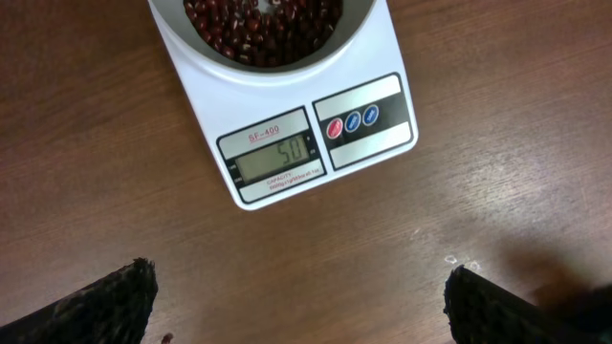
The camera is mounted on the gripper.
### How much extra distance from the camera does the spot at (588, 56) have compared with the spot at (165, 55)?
Roughly 4.0 centimeters

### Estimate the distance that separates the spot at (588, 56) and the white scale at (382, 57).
Roughly 19.6 centimeters

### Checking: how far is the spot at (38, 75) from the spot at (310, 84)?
Roughly 19.5 centimeters

